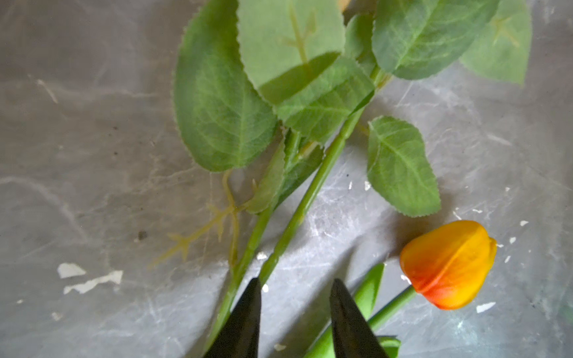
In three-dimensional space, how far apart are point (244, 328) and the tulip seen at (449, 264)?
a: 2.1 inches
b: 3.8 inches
b: 3.8 inches
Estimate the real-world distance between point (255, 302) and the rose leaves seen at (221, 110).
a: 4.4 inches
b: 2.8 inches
b: 2.8 inches
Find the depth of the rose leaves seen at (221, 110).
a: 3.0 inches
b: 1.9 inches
a: 3.0 inches
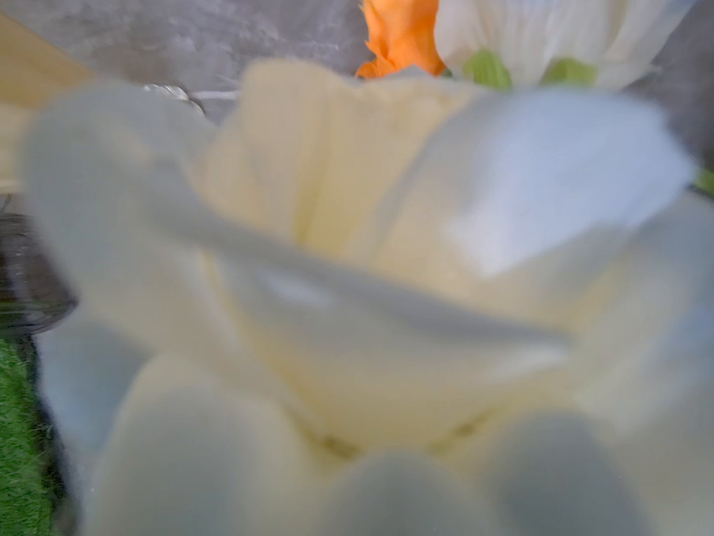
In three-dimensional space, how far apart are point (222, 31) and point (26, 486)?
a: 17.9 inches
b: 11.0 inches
a: 17.9 inches
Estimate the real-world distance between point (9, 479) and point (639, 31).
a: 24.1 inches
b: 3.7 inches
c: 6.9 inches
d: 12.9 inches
a: 24.1 inches
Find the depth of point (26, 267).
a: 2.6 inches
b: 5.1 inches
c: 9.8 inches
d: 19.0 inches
c: 9.8 inches
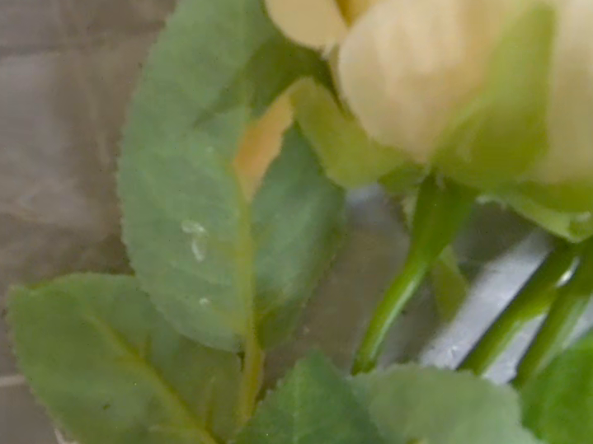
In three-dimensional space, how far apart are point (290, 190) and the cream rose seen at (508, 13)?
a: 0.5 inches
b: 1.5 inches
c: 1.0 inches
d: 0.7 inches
b: 1.5 inches
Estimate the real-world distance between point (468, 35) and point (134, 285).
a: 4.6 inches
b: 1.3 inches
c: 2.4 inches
c: 2.4 inches
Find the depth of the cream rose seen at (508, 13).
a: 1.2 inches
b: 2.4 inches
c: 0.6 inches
b: 2.4 inches
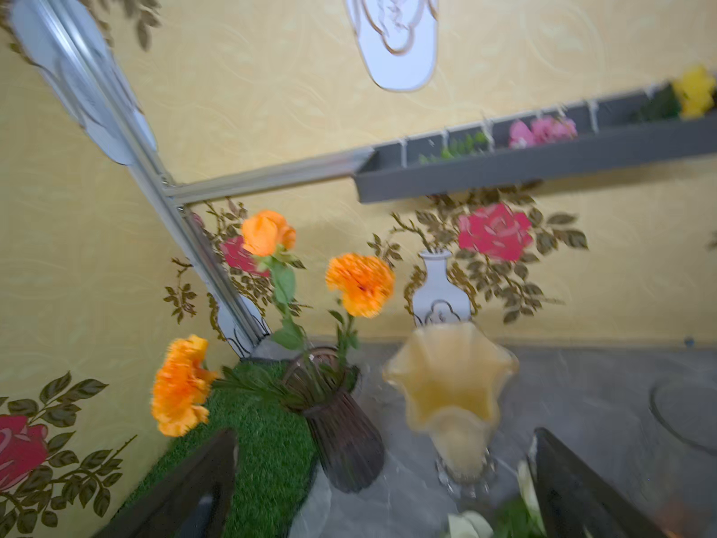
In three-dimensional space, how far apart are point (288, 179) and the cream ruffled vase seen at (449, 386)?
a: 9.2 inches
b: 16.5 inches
b: 16.5 inches
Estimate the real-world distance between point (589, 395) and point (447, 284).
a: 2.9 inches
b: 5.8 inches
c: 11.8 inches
c: 11.8 inches
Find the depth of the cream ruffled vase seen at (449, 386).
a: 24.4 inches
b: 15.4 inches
b: 15.4 inches
